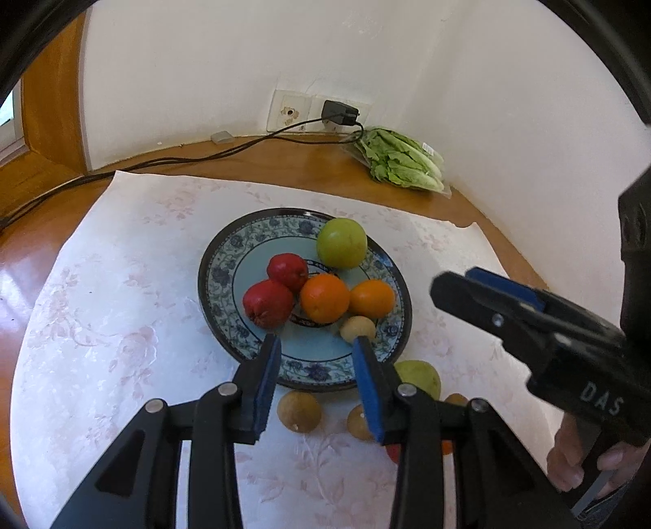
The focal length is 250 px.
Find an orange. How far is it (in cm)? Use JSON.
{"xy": [324, 292], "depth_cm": 16.7}
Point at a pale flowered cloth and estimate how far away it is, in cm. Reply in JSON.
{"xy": [118, 333], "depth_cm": 13.6}
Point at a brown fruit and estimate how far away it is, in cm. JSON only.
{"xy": [299, 410], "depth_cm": 12.7}
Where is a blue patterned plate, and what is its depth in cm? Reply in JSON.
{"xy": [317, 360], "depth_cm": 16.7}
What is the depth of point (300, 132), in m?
0.452
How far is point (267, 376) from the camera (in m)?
0.088
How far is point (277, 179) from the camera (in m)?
0.322
